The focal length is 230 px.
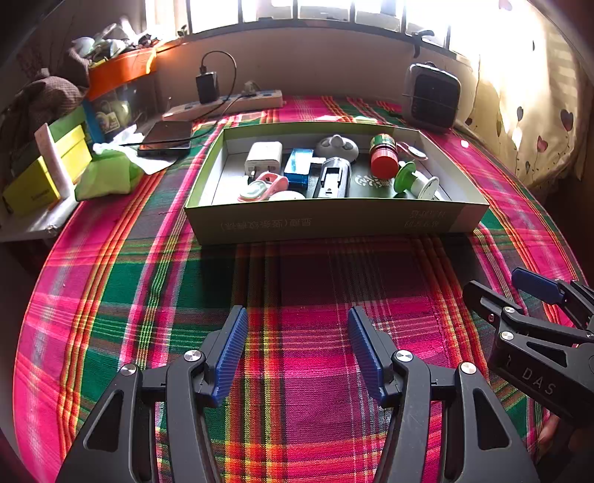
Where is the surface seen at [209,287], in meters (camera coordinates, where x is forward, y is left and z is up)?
(0.138, 0.055, -0.022)

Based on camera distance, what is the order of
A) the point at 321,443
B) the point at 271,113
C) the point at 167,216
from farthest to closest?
1. the point at 271,113
2. the point at 167,216
3. the point at 321,443

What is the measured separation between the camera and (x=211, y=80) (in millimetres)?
338

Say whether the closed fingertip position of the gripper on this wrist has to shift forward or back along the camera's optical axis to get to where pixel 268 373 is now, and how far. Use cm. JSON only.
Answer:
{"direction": "back", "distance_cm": 2.5}

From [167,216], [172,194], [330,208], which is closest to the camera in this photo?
[330,208]

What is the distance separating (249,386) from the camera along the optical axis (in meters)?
0.100

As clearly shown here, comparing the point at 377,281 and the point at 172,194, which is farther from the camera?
the point at 172,194

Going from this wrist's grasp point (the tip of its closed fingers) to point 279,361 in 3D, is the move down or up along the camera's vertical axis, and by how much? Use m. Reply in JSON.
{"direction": "down", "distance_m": 0.022}

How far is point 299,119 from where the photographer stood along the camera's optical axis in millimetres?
329

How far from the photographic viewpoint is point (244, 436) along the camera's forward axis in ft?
0.273

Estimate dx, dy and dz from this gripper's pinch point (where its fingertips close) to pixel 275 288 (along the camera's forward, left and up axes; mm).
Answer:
(8, 12, 13)

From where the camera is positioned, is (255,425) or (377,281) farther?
(377,281)

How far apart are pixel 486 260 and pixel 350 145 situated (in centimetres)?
17.4

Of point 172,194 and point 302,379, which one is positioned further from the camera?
point 172,194

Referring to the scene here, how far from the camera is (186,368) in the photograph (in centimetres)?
6.6

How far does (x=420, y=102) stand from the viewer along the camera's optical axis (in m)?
0.310

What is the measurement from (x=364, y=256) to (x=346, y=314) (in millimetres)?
45

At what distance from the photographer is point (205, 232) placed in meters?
0.147

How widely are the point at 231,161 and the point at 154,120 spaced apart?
43.8 cm

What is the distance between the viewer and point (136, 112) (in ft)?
1.284

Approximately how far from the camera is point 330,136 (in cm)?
23.7

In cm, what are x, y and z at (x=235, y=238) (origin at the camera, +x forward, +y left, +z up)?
(15.4, 4.2, 1.0)

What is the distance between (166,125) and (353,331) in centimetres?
41.4

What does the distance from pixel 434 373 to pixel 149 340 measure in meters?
0.150

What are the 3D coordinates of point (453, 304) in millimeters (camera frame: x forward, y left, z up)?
(126, -107, -35)

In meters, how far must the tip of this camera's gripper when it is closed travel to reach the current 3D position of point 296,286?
0.016

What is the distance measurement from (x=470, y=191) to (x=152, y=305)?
279 mm
